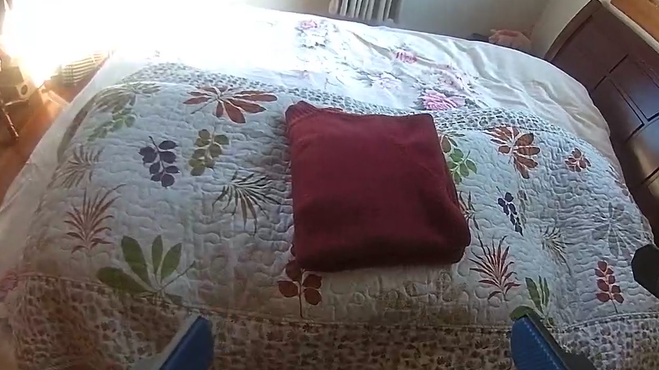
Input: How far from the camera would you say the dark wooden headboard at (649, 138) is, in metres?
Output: 1.059m.
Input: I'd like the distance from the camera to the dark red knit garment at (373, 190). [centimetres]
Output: 50.2cm.
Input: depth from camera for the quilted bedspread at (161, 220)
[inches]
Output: 18.7in.
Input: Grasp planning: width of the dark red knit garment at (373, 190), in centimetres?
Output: 22.8cm.
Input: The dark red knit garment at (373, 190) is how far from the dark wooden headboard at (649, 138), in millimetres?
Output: 1216mm.
